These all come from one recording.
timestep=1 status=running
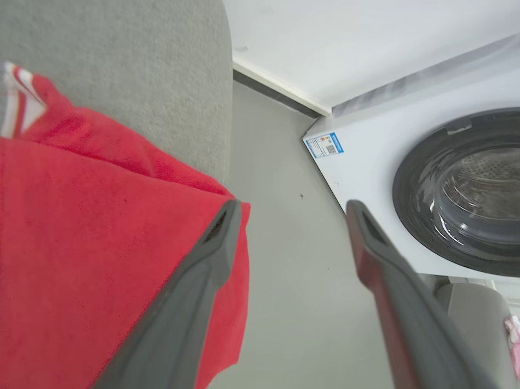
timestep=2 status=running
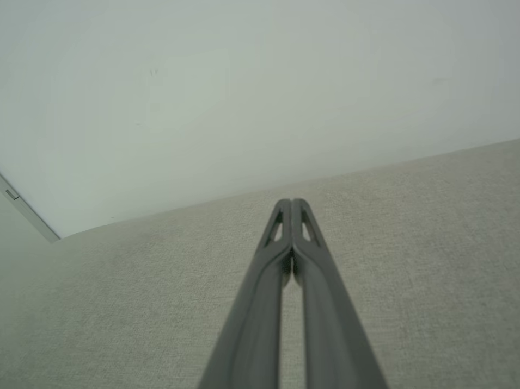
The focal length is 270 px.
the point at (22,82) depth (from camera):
0.686 meters.
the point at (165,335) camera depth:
0.269 meters.
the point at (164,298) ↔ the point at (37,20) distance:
0.685 meters.
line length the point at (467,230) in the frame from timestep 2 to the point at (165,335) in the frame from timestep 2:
0.312 meters.
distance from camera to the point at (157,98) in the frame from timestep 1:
0.225 meters.
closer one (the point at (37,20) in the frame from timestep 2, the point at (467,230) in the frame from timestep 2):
The point at (467,230) in the frame from timestep 2.
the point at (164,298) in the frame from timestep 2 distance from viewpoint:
0.316 meters.
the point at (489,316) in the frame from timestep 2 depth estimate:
0.170 meters.
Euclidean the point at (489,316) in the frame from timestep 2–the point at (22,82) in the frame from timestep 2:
0.978 meters.
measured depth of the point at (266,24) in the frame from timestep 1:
0.516 meters.
